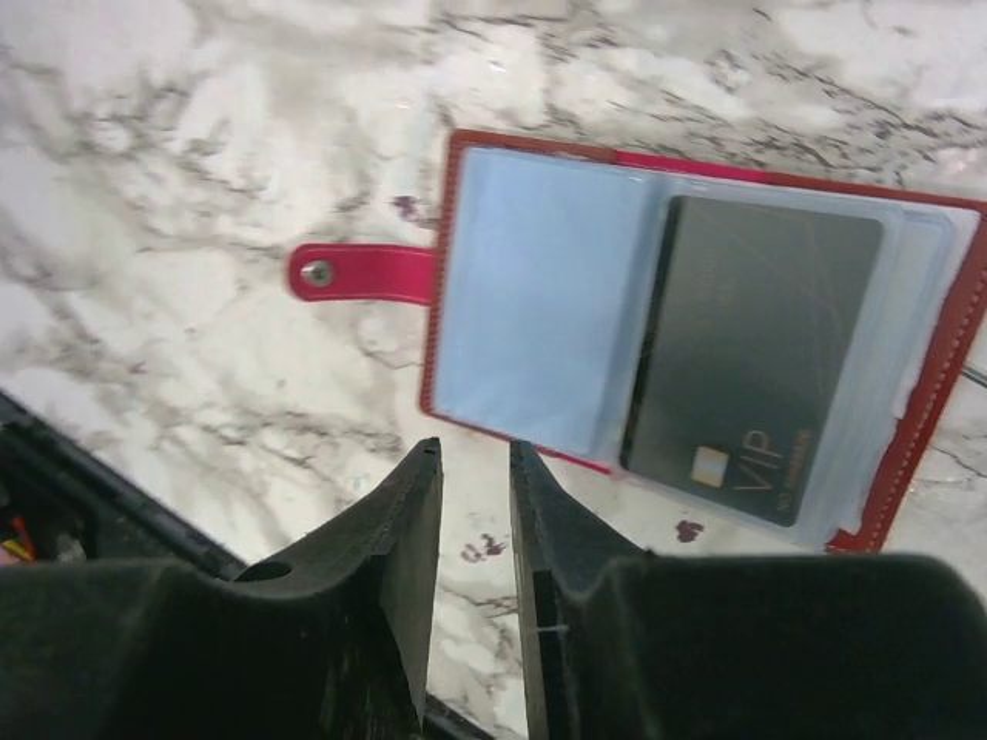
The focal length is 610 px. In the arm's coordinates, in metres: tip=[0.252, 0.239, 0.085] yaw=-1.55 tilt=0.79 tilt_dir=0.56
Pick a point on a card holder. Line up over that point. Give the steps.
Card holder: pixel (580, 258)
Going straight down, the gripper lands at: (567, 396)
Error right in the image: about 0.005 m
Error up in the image: about 0.045 m
Image right, in the arm's axes = (cos(yaw), sin(yaw)) = (cos(-1.55), sin(-1.55)) = (0.021, -1.000)
Image up, in the arm's axes = (-sin(yaw), cos(yaw)) = (1.000, 0.021)
Move = error right * image right + error up * image up = 0.005 * (0.021, -1.000) + 0.045 * (1.000, 0.021) = (0.045, -0.004) m
Goal = tip + move = (0.252, 0.239) + (0.045, -0.004) = (0.297, 0.235) m
Distance to move = sqrt(0.045^2 + (-0.004)^2) = 0.045 m
Already lined up (within 0.02 m)? 0.045 >= 0.02, so no
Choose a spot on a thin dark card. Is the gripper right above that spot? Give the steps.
Thin dark card: pixel (762, 284)
Going straight down, the gripper lands at: (567, 396)
Error right in the image: about 0.058 m
Error up in the image: about 0.038 m
Image right, in the arm's axes = (cos(yaw), sin(yaw)) = (cos(-1.55), sin(-1.55)) = (0.021, -1.000)
Image up, in the arm's axes = (-sin(yaw), cos(yaw)) = (1.000, 0.021)
Move = error right * image right + error up * image up = 0.058 * (0.021, -1.000) + 0.038 * (1.000, 0.021) = (0.039, -0.057) m
Goal = tip + move = (0.252, 0.239) + (0.039, -0.057) = (0.291, 0.182) m
Distance to move = sqrt(0.039^2 + (-0.057)^2) = 0.069 m
Lined up (within 0.02 m)? 0.069 >= 0.02, so no
